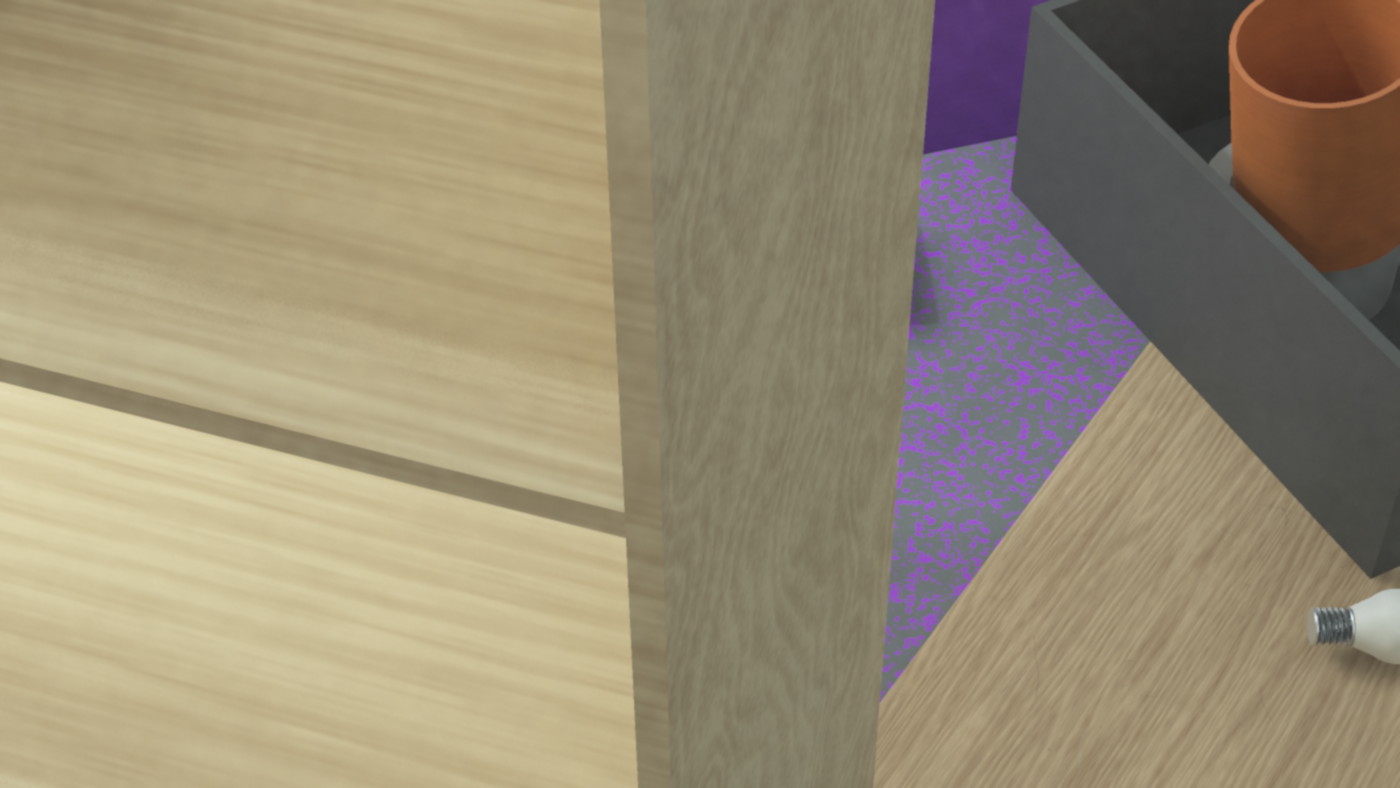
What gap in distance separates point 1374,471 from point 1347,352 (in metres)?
0.056

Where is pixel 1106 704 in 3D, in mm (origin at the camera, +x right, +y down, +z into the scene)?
(175, 134, 1010)

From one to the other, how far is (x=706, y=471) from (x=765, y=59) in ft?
0.296

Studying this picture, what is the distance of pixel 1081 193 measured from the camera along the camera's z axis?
117.3 cm

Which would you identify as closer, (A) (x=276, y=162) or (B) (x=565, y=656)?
(A) (x=276, y=162)

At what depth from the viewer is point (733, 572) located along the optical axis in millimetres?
551

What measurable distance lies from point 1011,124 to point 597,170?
0.998 m

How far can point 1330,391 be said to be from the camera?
1.033 m

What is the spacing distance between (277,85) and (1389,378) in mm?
582

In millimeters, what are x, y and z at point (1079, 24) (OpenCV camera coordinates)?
(190, -185, 1170)

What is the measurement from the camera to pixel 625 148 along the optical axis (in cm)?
40.0

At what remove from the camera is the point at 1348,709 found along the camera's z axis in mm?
1007

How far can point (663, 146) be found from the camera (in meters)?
0.406

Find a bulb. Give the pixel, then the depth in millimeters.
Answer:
(1361, 626), 1008 millimeters

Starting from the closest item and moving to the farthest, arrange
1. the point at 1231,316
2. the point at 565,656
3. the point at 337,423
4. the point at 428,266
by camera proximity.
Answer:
1. the point at 337,423
2. the point at 428,266
3. the point at 565,656
4. the point at 1231,316

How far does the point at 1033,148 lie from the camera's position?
1.202 m

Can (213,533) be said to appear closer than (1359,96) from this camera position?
Yes

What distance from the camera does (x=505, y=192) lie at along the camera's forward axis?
53.9 cm
